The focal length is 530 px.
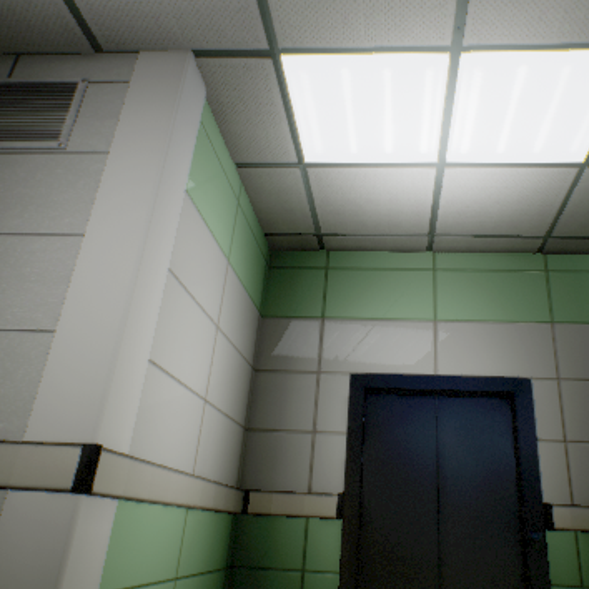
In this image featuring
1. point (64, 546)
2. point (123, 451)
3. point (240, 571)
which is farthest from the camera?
point (240, 571)

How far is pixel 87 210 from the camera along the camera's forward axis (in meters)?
2.72

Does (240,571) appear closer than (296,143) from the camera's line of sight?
No

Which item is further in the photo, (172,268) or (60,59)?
(60,59)

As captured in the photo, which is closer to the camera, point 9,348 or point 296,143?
point 9,348

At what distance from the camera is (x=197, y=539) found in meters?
3.41

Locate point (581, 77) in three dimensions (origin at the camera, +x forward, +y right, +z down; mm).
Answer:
(2833, 1635, -1234)

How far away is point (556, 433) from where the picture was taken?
402cm

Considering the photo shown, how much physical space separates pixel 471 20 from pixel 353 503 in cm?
336

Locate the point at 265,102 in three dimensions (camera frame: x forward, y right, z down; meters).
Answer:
(3.34, -0.16, -1.20)

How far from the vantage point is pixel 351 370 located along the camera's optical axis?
4529 mm

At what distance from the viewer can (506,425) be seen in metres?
4.23

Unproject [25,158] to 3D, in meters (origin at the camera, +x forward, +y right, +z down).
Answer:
(2.93, -1.37, -0.71)

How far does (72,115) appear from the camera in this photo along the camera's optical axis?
300 cm

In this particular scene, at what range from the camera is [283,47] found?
9.64 ft

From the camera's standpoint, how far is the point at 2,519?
7.04 ft

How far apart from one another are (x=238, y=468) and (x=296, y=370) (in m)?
0.91

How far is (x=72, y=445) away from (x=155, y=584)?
112 centimetres

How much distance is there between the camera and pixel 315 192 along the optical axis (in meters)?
4.17

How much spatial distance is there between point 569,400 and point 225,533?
286 cm

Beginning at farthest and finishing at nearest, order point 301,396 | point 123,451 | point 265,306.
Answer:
point 265,306 → point 301,396 → point 123,451

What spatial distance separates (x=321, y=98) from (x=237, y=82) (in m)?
0.51

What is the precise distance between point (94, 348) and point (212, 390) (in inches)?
52.6
